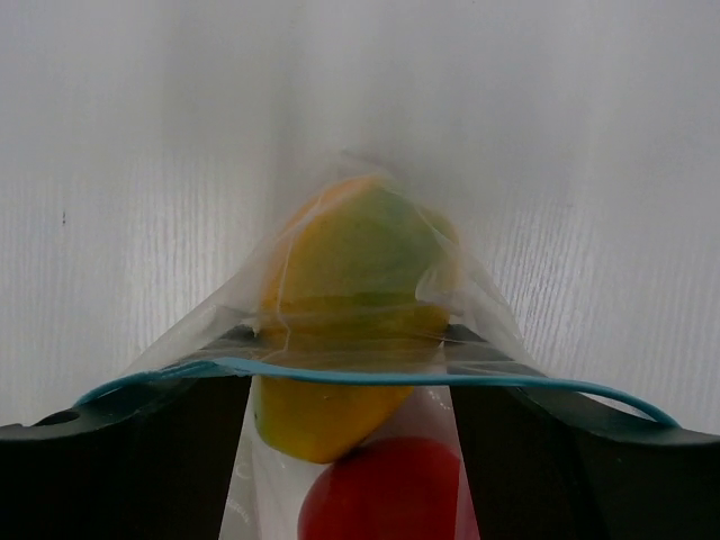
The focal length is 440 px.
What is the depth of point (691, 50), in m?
0.166
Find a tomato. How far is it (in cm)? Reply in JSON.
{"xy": [394, 489], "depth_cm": 14.9}
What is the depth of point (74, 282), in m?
0.199
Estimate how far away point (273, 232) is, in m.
0.189
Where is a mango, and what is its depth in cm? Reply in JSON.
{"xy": [353, 258], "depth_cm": 14.3}
